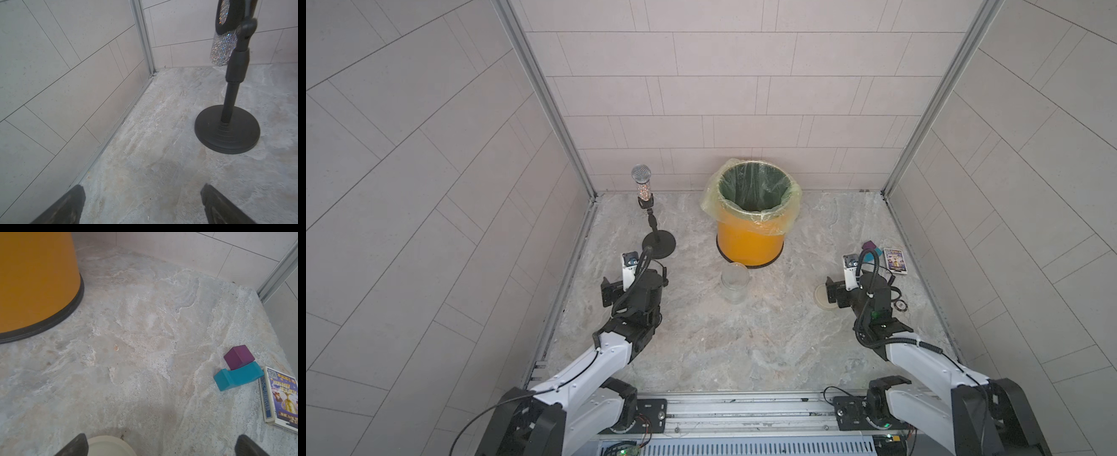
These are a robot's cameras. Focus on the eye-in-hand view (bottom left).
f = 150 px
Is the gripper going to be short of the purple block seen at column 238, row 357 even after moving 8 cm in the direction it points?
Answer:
yep
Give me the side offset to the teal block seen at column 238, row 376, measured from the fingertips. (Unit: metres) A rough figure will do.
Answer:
right 0.12 m
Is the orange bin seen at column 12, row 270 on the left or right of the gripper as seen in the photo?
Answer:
left
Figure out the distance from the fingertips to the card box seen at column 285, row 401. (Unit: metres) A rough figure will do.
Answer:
about 0.24 m
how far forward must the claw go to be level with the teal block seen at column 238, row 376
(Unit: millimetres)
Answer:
about 143 mm
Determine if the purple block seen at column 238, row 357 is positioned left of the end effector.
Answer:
nope
